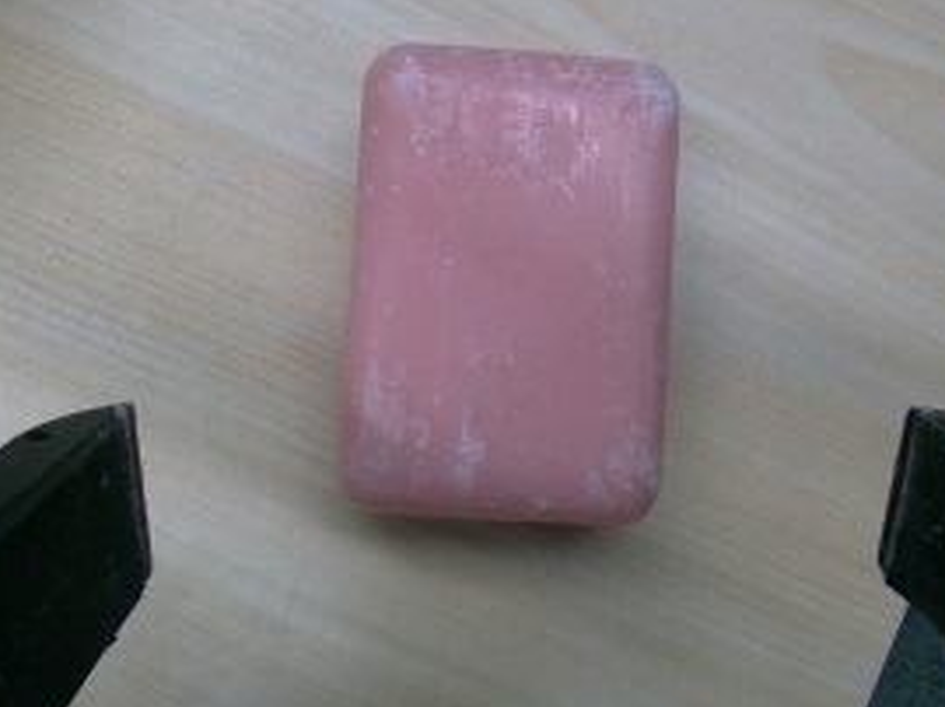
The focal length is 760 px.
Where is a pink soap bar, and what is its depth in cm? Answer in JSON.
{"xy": [505, 362], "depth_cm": 11.7}
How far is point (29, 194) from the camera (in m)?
0.15
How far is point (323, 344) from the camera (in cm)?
14.7
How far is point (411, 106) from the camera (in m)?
0.12
